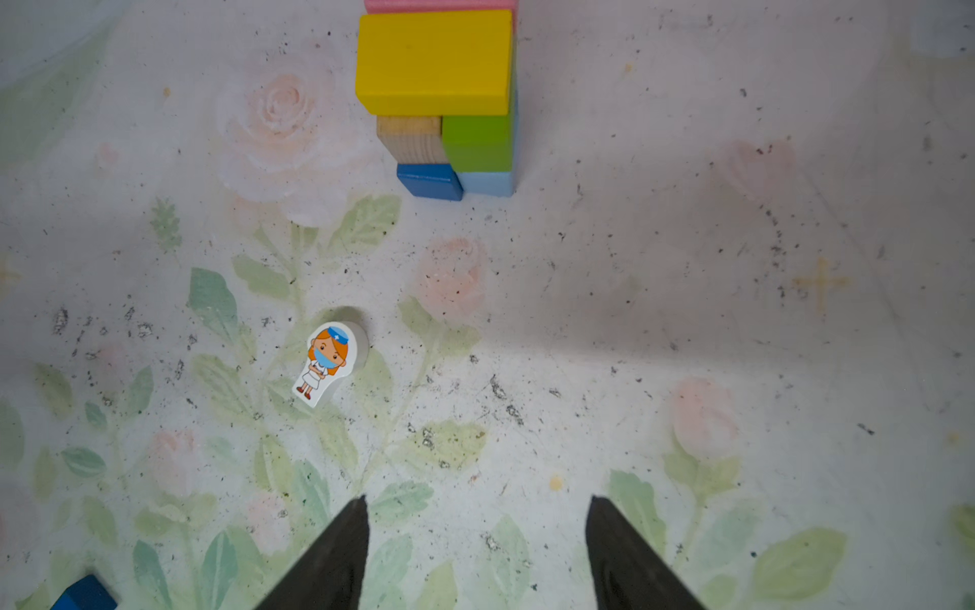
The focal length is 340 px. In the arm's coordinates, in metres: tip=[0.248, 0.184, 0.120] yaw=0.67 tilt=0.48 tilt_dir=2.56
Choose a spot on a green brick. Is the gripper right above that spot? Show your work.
Green brick: pixel (479, 138)
Going straight down, the gripper lands at: (504, 410)
Gap right in the image ~ -0.006 m
Gap up in the image ~ 0.122 m
Image right, in the arm's axes = (cos(yaw), sin(yaw)) = (cos(0.67), sin(0.67)) = (0.784, 0.621)
Image up, in the arm's axes = (-sin(yaw), cos(yaw)) = (-0.621, 0.784)
Move = gap right * image right + gap up * image up = -0.006 * (0.784, 0.621) + 0.122 * (-0.621, 0.784) = (-0.080, 0.092) m
New position = tip + move = (0.248, 0.184) + (-0.080, 0.092) = (0.168, 0.276) m
Distance to move = sqrt((-0.080)**2 + 0.092**2) = 0.122 m
Lined up (within 0.02 m)? 0.122 >= 0.02, so no
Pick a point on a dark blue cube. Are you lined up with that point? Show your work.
Dark blue cube: pixel (428, 181)
Going straight down, the gripper lands at: (504, 410)
Gap right in the image ~ -0.038 m
Gap up in the image ~ 0.118 m
Image right, in the arm's axes = (cos(yaw), sin(yaw)) = (cos(0.67), sin(0.67)) = (0.784, 0.621)
Image up, in the arm's axes = (-sin(yaw), cos(yaw)) = (-0.621, 0.784)
Move = gap right * image right + gap up * image up = -0.038 * (0.784, 0.621) + 0.118 * (-0.621, 0.784) = (-0.103, 0.069) m
New position = tip + move = (0.248, 0.184) + (-0.103, 0.069) = (0.145, 0.253) m
Distance to move = sqrt((-0.103)**2 + 0.069**2) = 0.124 m
Lined up (within 0.02 m)? 0.124 >= 0.02, so no
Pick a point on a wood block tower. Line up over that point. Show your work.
Wood block tower: pixel (434, 70)
Going straight down, the gripper lands at: (504, 410)
Gap right in the image ~ -0.021 m
Gap up in the image ~ 0.139 m
Image right, in the arm's axes = (cos(yaw), sin(yaw)) = (cos(0.67), sin(0.67)) = (0.784, 0.621)
Image up, in the arm's axes = (-sin(yaw), cos(yaw)) = (-0.621, 0.784)
Move = gap right * image right + gap up * image up = -0.021 * (0.784, 0.621) + 0.139 * (-0.621, 0.784) = (-0.103, 0.096) m
New position = tip + move = (0.248, 0.184) + (-0.103, 0.096) = (0.145, 0.280) m
Distance to move = sqrt((-0.103)**2 + 0.096**2) = 0.141 m
Lined up to begin with (within 0.02 m)? 0.141 >= 0.02, so no
